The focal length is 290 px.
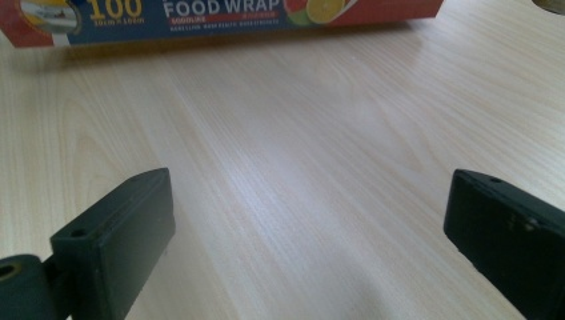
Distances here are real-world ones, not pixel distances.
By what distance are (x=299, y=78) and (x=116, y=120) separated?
0.440 ft

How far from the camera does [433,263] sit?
0.14 metres

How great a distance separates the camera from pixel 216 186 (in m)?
0.17

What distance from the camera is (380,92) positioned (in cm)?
21.6

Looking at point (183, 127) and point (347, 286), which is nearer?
point (347, 286)

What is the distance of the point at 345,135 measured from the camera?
0.19 meters

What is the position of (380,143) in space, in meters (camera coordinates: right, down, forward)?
(0.064, -0.011, 0.188)

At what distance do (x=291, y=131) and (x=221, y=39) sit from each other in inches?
4.76

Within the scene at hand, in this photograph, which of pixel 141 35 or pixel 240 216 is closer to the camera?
pixel 240 216

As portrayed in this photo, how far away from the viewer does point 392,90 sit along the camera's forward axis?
217mm

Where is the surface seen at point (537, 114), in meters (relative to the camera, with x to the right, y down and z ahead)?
(0.182, -0.032, 0.205)

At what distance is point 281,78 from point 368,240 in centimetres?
13.6

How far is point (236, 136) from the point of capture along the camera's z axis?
0.19 metres

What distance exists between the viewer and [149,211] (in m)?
0.08

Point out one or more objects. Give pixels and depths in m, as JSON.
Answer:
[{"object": "box", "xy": [220, 16], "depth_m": 0.221}]

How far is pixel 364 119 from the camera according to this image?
0.655ft

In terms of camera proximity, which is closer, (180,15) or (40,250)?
(40,250)

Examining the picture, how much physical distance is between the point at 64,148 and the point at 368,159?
0.19m
